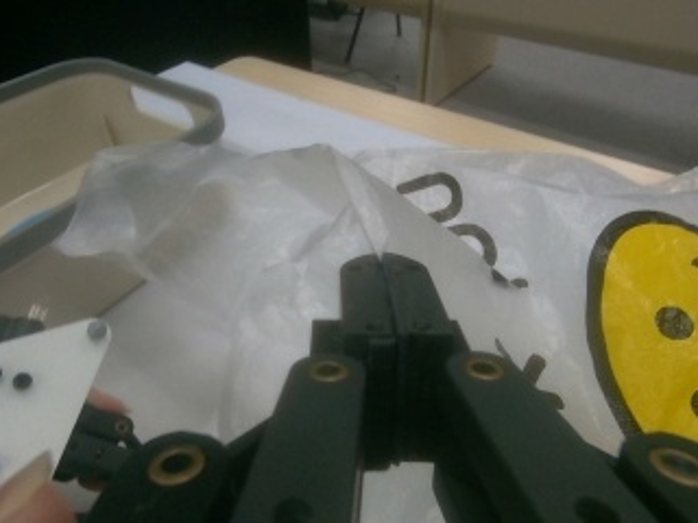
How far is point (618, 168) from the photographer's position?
43.4 centimetres

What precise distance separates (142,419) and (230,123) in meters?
0.34

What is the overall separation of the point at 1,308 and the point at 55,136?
0.752ft

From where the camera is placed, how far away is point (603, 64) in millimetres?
2218

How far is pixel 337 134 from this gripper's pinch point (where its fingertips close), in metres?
0.38

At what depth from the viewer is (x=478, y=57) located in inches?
80.75

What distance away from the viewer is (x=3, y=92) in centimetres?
37.1

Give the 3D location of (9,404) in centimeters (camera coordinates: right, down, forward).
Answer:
(-8.5, 3.6, 11.5)

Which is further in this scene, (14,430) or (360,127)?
(360,127)

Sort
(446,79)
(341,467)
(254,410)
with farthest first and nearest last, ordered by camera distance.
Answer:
(446,79) → (254,410) → (341,467)

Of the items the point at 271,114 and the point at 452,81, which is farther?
the point at 452,81

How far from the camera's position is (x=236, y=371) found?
27.5cm

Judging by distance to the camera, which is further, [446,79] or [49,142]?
[446,79]

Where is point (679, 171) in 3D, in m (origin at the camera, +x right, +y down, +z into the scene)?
(1.120, -0.307, 1.623)

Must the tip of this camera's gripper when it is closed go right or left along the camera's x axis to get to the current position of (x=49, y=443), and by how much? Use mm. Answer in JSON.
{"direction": "left", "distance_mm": 82}

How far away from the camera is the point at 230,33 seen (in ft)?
4.11

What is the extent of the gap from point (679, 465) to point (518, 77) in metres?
2.35

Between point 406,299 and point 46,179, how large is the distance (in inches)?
17.53

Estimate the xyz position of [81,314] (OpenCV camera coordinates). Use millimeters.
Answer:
(-170, 34, 297)

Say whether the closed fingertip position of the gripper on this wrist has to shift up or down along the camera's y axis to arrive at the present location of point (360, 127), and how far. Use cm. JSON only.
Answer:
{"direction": "up", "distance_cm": 14.2}

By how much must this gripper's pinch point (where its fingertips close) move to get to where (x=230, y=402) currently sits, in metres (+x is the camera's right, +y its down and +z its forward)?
(-0.072, 0.072, 0.150)

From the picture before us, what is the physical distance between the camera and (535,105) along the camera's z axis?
6.371ft

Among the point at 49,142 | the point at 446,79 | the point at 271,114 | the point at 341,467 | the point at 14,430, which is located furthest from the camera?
the point at 446,79

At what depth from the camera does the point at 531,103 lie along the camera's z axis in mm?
1952

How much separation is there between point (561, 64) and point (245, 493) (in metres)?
2.56

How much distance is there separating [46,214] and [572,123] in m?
1.97

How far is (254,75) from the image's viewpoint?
625 millimetres
